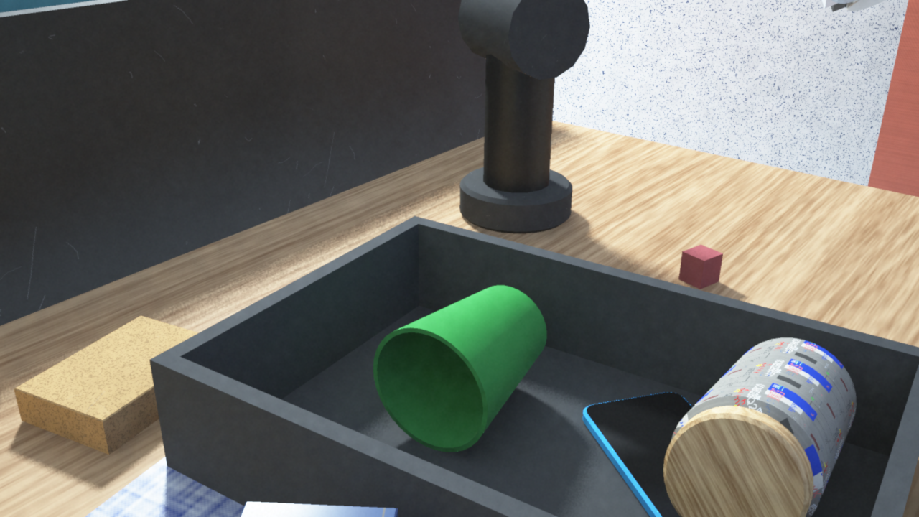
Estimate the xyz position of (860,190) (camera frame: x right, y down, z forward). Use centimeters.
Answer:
(44.7, -7.6, 97.5)

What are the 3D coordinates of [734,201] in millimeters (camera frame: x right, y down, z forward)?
(295, -61, 941)

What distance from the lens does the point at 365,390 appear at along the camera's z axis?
23.61 inches

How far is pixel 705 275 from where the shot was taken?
0.748m

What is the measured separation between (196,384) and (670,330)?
0.309m

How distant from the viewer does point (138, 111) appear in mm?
830

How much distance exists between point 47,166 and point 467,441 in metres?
0.483

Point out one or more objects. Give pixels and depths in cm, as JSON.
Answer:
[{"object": "box", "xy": [102, 387], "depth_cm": 56.0}, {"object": "block", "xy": [700, 266], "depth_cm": 74.4}]

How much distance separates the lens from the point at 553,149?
3.601 ft

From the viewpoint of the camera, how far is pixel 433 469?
0.412 meters

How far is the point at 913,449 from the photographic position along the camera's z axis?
1.407 ft

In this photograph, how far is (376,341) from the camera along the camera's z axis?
65.9 cm

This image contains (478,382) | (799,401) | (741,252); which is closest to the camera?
(799,401)

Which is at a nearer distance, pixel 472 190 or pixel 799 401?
pixel 799 401

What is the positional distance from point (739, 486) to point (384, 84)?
0.792 metres

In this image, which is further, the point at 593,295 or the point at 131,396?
the point at 593,295

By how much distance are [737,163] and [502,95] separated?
0.378 m

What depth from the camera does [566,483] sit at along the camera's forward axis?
513 mm
